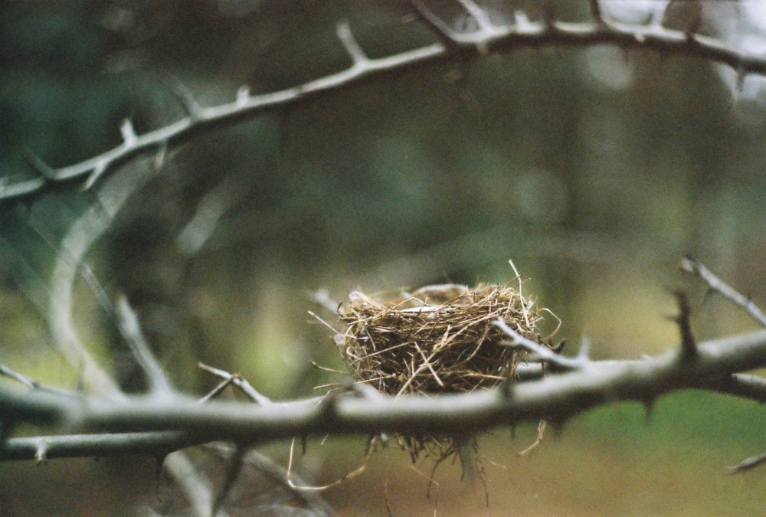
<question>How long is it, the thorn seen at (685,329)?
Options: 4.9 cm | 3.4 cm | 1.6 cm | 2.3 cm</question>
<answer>3.4 cm</answer>
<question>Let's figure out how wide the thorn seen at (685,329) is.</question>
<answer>0.6 cm</answer>
